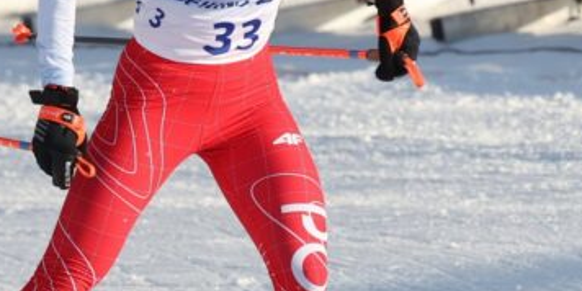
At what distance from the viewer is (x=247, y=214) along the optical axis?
10531 millimetres

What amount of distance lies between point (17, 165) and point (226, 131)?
9.19 metres

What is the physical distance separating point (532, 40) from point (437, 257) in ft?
26.9

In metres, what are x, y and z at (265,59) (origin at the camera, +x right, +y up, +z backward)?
(-0.06, 0.21, -10.84)

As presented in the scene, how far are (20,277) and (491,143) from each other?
3.57 meters

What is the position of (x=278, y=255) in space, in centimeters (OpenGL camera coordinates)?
(-3, -26, -1036)

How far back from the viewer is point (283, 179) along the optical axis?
10430 mm

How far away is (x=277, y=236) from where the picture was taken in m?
10.4

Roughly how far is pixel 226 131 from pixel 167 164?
0.17m

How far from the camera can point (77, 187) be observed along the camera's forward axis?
1048cm

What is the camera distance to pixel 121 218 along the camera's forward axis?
34.2 ft

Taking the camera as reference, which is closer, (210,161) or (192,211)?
(210,161)

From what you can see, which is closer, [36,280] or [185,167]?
[36,280]

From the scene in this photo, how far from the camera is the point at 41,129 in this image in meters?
10.1

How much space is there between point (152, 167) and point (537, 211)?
631 cm

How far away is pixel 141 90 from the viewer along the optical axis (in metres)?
10.5

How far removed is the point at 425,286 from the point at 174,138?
4.46 meters

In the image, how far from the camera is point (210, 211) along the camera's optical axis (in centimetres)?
1764

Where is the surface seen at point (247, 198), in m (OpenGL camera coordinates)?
(-0.10, -0.13, -10.49)

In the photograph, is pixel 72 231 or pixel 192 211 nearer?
pixel 72 231

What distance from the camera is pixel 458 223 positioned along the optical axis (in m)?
16.6
